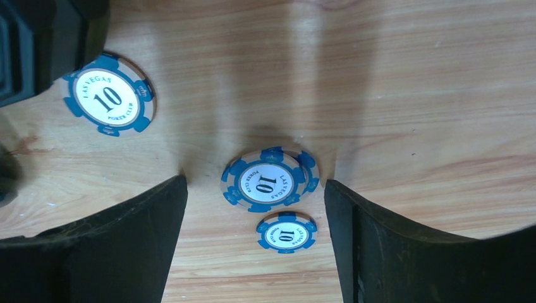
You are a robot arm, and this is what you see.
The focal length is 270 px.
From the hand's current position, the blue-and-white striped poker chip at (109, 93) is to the left.
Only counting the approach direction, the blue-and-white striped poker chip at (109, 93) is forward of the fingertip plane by 1 cm.
